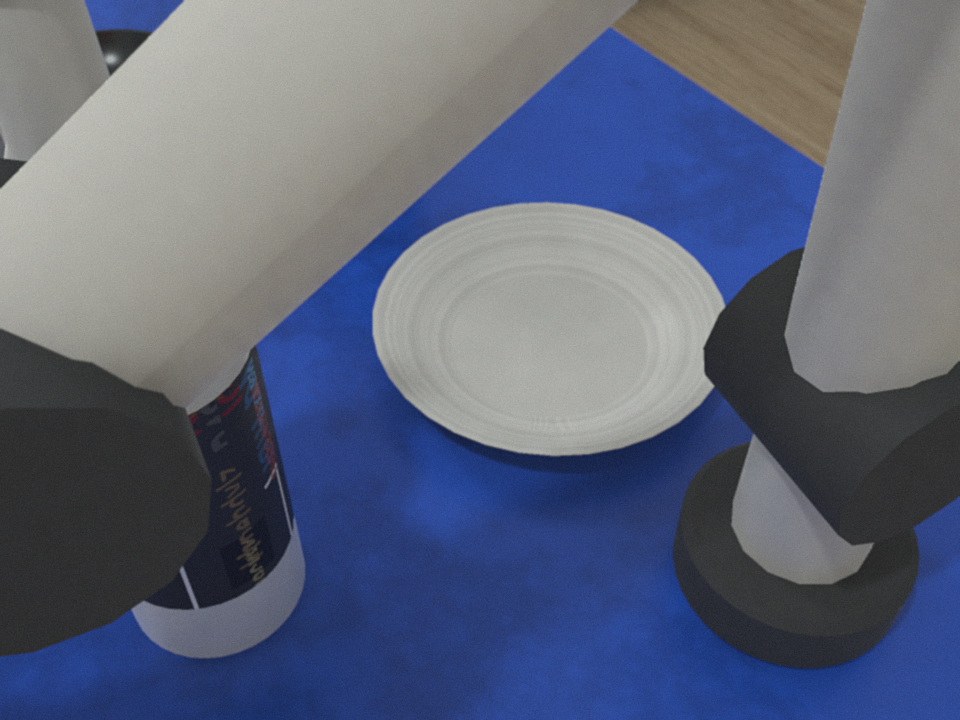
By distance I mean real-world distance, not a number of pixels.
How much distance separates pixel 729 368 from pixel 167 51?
252mm

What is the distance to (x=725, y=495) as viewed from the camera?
1.502 ft

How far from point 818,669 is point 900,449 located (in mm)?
147

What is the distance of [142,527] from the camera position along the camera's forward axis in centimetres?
21.9

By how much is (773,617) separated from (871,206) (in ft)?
0.63

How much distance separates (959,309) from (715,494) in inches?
6.56

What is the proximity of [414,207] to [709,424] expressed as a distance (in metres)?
0.23

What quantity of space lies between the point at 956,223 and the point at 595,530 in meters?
0.24

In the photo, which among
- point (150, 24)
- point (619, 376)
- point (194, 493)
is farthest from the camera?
point (150, 24)

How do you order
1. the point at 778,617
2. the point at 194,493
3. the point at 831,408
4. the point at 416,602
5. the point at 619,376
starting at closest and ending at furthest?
1. the point at 194,493
2. the point at 831,408
3. the point at 778,617
4. the point at 416,602
5. the point at 619,376

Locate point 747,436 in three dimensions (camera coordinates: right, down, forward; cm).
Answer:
(13.3, 3.8, 52.5)

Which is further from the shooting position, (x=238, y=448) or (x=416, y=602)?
(x=416, y=602)

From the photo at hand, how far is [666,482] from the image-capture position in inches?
19.90

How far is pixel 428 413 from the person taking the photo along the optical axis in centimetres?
50.3

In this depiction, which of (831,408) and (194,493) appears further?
(831,408)

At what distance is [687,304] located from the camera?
566mm

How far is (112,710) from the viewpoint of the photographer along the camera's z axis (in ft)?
1.40

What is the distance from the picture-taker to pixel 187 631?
0.43 metres

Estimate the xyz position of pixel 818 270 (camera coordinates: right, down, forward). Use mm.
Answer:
(105, -28, 328)

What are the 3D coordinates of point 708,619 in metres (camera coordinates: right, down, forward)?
(0.097, 0.110, 0.446)

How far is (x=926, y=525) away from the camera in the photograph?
0.49 meters

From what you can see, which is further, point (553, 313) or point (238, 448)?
point (553, 313)

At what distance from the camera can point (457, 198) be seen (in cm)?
65.3
